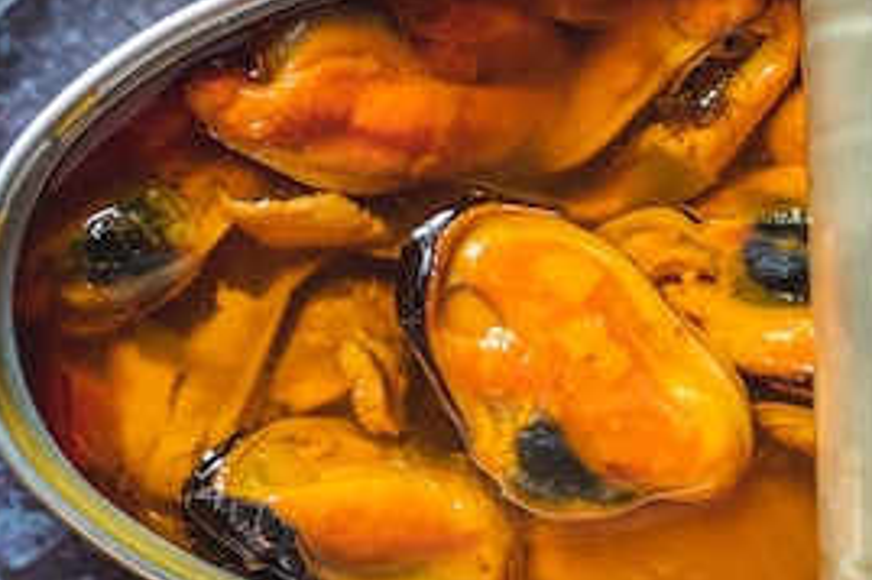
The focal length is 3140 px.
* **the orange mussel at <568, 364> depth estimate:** 24.3 centimeters
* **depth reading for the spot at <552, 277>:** 24.3 centimeters
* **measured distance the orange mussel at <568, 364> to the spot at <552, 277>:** 0.7 centimeters
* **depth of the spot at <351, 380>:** 24.8 centimeters
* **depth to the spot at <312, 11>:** 24.4 centimeters
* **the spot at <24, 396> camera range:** 24.5 centimeters
